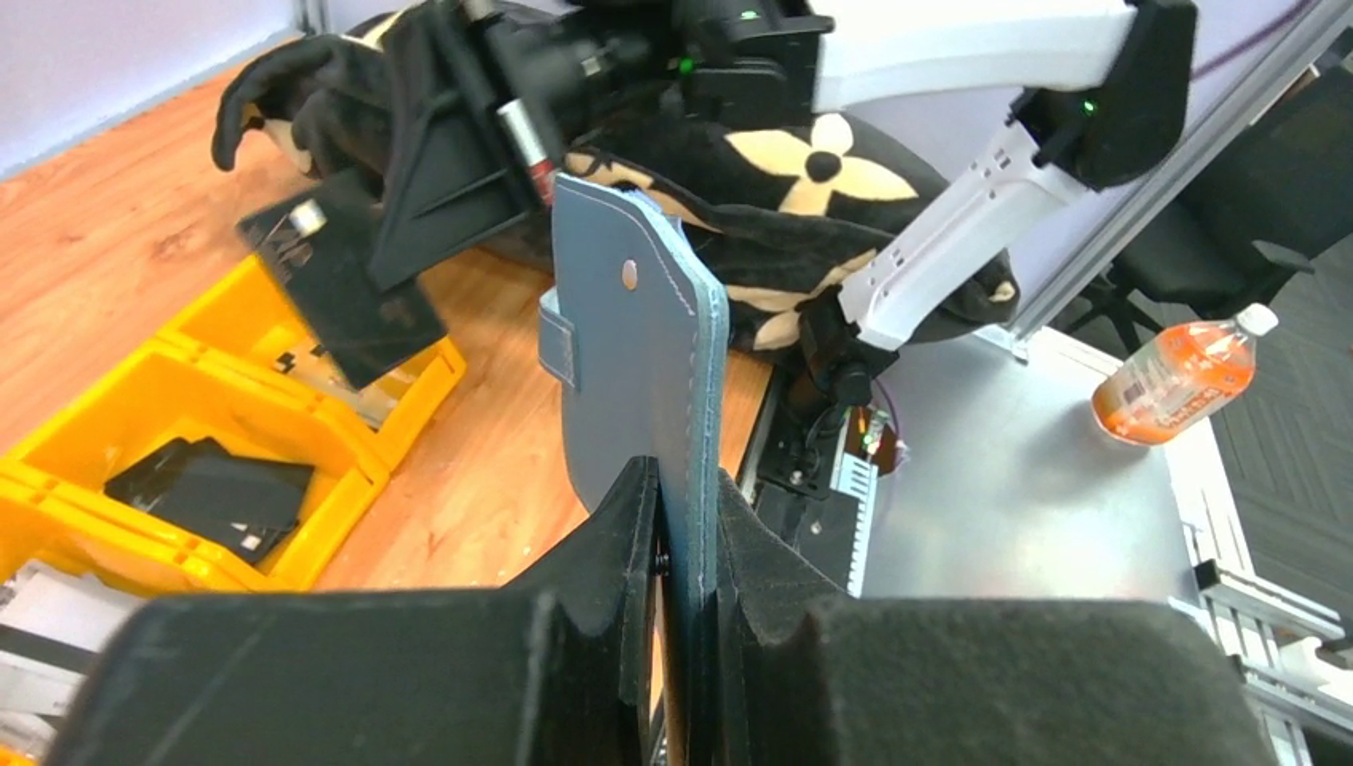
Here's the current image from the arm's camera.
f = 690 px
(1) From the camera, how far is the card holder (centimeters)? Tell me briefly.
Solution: Roughly 12.9 centimetres.
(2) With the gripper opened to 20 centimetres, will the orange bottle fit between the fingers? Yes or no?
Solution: yes
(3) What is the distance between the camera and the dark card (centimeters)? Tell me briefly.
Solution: 30.4 centimetres, roughly.
